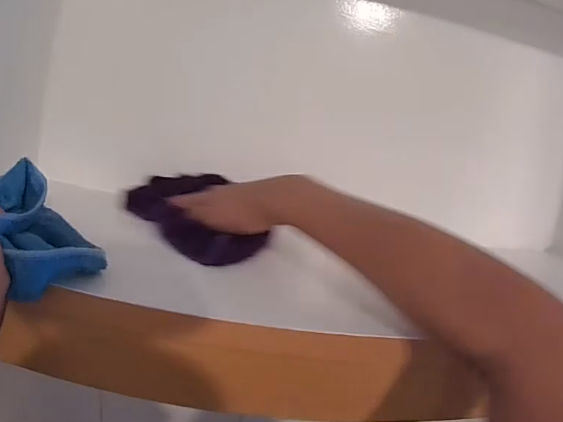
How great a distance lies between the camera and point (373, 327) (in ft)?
0.881

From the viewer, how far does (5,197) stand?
0.934 ft

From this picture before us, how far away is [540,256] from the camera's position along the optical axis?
1.865 ft

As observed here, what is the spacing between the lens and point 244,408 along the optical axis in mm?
283

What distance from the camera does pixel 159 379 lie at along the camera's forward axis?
0.274 m

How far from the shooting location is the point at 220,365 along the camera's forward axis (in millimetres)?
270

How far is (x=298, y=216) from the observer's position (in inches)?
13.50

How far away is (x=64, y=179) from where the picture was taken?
0.493m

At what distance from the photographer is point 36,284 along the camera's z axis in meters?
0.236
